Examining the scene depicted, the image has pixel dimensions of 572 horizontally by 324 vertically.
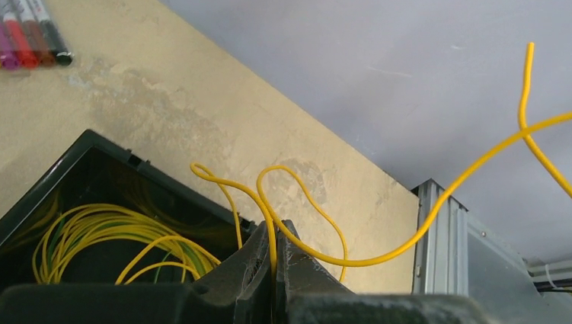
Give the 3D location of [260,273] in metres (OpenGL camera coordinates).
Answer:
(-0.007, -0.029, -0.084)

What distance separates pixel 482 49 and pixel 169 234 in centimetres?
38.5

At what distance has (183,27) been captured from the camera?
400mm

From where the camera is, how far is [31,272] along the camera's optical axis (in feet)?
0.724

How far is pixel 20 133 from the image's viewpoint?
0.263 m

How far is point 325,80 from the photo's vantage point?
18.11 inches

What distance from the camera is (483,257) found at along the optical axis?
1.745 ft

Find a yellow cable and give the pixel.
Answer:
[463, 175]

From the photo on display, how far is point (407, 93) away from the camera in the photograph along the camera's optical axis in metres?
0.446

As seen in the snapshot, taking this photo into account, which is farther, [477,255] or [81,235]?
[477,255]

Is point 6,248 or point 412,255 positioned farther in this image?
point 412,255

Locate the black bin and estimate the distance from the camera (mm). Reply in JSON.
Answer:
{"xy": [59, 177], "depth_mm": 195}

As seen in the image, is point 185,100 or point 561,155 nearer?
point 185,100

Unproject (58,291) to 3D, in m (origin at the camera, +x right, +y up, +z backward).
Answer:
(-0.023, -0.013, -0.033)

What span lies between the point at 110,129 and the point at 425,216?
445mm

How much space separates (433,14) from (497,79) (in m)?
0.114

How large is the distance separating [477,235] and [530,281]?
0.160m

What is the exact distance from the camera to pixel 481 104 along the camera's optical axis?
1.360 feet

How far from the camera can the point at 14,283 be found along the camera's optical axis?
215 mm
